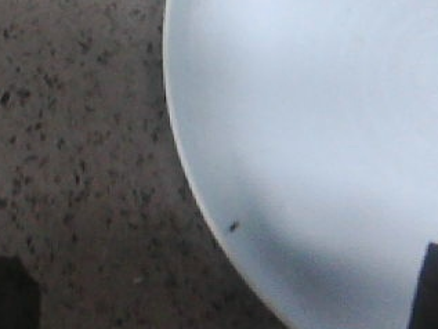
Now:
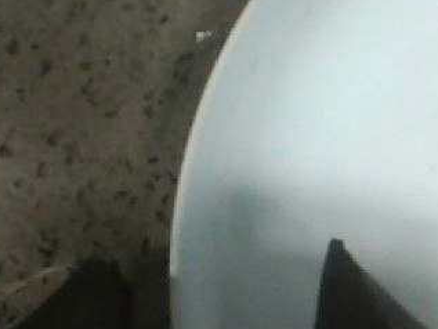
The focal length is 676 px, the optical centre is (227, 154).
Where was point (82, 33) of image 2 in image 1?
out of view
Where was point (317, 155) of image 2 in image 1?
out of view
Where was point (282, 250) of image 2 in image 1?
[243, 56]
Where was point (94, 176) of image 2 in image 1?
out of view
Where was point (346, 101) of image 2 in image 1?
out of view
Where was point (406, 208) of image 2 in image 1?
[332, 37]
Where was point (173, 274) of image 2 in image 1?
[166, 52]
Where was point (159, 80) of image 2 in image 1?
out of view
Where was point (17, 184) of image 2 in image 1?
[65, 0]
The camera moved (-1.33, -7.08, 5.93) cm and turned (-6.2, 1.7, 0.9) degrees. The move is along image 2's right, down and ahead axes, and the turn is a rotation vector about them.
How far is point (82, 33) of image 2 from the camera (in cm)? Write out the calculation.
Same point in image 1: out of view, so can't triangulate
Depth ≈ 13.6 cm
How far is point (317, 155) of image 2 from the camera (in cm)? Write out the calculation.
Same point in image 1: out of view, so can't triangulate
Depth ≈ 14.1 cm
